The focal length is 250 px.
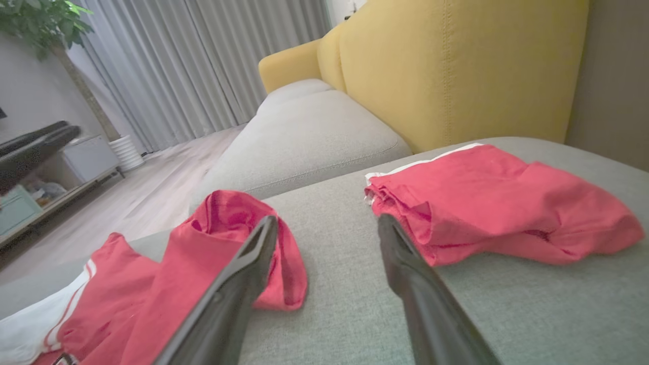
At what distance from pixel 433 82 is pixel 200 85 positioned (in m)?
3.531

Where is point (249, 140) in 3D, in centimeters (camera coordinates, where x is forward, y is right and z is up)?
(81.5, -24.5, 20.6)

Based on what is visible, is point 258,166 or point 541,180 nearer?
point 541,180

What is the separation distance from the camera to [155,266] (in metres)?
0.271

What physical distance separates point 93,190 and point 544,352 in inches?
138.56

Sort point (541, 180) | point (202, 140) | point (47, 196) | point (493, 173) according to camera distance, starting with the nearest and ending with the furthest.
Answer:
1. point (541, 180)
2. point (493, 173)
3. point (47, 196)
4. point (202, 140)

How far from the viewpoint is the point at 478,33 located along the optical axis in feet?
1.380

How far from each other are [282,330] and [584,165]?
36.7 cm

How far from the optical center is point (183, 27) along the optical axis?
2909 millimetres

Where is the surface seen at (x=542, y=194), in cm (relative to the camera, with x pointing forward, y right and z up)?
(17.4, 15.5, 0.6)

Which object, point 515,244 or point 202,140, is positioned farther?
point 202,140

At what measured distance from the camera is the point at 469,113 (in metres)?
0.492

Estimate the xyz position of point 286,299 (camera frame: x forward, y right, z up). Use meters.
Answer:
(0.187, -0.029, -0.072)

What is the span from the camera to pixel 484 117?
1.613 ft

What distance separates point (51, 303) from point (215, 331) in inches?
14.25

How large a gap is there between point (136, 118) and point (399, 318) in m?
4.235

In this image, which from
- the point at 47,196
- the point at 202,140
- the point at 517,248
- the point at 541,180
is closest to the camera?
the point at 517,248

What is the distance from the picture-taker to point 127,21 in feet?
9.202

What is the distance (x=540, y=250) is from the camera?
0.549ft

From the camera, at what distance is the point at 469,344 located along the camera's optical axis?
5.9cm

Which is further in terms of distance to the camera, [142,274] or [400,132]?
[400,132]

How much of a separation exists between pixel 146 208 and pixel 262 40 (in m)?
2.534

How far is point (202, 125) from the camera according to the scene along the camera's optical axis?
3.455 m
